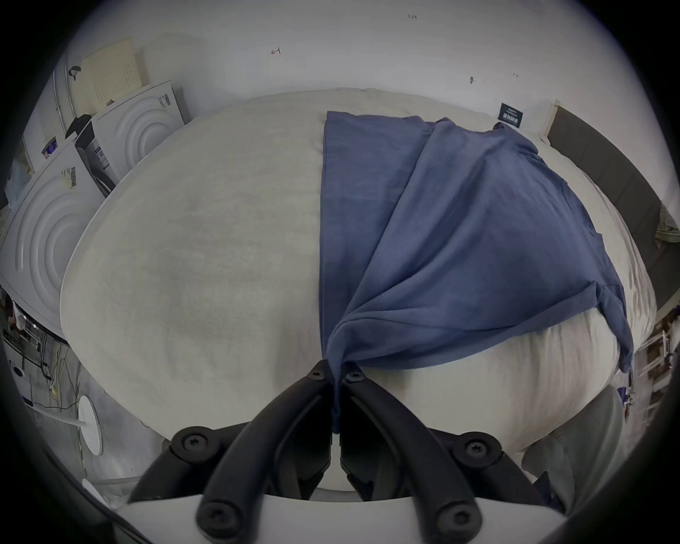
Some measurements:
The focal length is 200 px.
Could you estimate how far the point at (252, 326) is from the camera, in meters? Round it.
about 0.14 m

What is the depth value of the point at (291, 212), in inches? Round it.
about 8 in

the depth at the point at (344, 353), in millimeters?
about 123 mm

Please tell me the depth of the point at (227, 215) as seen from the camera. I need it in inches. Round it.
about 8 in

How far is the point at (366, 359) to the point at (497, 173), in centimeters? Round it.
about 34 cm

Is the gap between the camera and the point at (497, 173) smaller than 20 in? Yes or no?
yes

